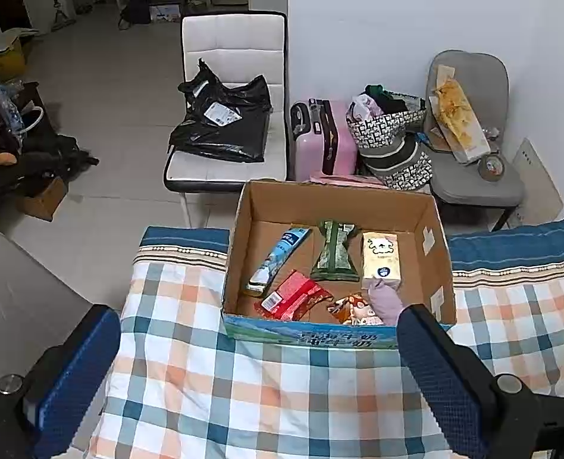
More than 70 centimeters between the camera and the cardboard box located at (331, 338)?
no

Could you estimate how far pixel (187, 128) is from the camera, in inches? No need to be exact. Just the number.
48

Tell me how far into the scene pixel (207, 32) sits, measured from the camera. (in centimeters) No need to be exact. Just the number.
116

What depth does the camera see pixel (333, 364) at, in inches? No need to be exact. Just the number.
21

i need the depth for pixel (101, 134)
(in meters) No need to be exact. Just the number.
1.96

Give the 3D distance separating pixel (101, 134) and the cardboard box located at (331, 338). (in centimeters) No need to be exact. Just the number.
199

